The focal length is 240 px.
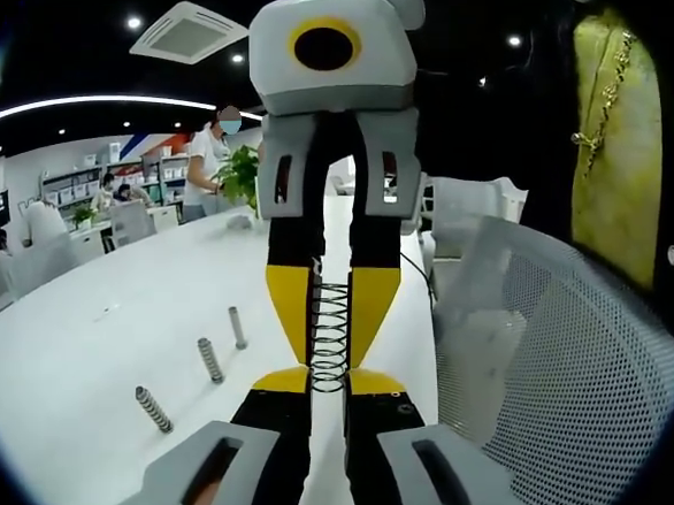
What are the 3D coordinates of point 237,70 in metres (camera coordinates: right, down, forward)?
(-1.644, -3.056, 2.981)

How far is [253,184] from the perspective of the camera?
2.515ft

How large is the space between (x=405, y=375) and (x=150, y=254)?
864 millimetres

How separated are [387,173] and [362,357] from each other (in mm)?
84

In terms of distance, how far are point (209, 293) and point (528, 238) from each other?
0.518 metres

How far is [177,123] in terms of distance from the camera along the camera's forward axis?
13.409 ft

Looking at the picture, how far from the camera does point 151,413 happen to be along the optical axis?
0.130 metres

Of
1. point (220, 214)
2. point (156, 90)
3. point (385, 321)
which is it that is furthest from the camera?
point (156, 90)

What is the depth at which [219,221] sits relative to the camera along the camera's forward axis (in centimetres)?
118.0

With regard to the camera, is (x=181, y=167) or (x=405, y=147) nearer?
(x=405, y=147)

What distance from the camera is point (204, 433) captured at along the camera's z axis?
4.6cm

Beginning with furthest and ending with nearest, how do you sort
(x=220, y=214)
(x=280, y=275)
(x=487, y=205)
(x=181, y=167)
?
(x=181, y=167), (x=220, y=214), (x=487, y=205), (x=280, y=275)

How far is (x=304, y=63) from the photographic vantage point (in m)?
0.078

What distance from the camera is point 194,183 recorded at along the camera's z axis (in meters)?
1.297

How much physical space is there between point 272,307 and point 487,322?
0.315 meters

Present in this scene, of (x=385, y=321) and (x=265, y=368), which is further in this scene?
(x=385, y=321)

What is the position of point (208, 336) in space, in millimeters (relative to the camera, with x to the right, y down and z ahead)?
(-182, 119, 297)

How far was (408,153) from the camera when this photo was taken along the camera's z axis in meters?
0.106

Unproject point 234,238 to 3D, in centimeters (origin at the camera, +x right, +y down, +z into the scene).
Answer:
(-36.5, -5.0, 81.0)

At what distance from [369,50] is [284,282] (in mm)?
107

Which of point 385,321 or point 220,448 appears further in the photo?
point 385,321

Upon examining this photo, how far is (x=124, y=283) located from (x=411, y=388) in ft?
2.189

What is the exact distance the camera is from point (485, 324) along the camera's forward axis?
236mm
